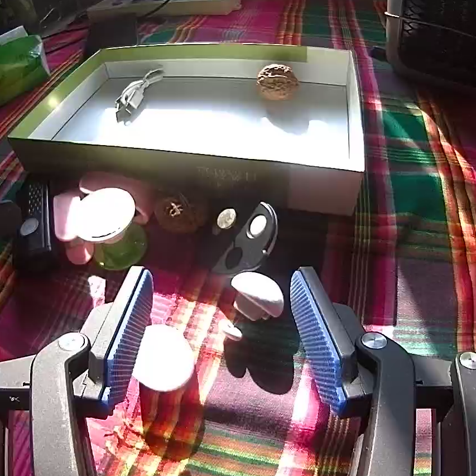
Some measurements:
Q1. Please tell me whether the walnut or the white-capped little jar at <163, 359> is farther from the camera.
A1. the walnut

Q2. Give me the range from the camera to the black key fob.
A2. 15.9 cm

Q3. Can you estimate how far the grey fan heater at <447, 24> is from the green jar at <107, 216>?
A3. 30.0 cm

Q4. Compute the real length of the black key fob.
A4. 3.7 cm

